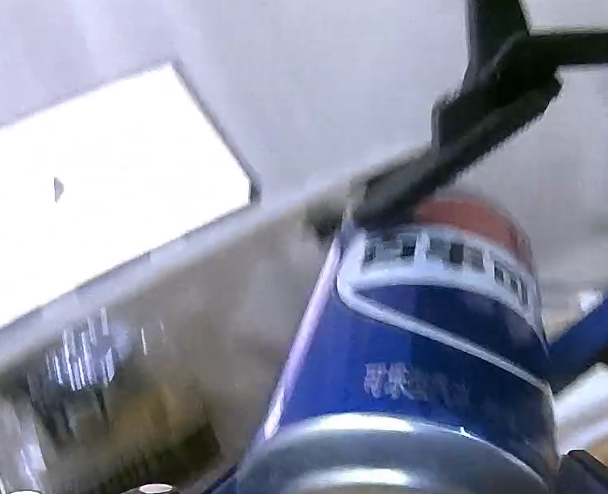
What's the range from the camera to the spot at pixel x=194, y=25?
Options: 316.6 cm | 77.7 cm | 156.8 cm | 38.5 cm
77.7 cm
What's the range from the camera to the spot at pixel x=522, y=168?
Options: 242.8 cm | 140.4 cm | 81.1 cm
81.1 cm
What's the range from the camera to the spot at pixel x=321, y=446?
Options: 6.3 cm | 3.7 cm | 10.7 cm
10.7 cm
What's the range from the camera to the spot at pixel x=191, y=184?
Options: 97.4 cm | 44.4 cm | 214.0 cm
44.4 cm
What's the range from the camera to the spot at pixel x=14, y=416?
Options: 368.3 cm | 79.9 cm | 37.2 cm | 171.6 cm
37.2 cm
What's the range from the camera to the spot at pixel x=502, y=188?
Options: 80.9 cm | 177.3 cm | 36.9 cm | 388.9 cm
80.9 cm
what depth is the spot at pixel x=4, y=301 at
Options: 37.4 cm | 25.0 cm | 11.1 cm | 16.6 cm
37.4 cm
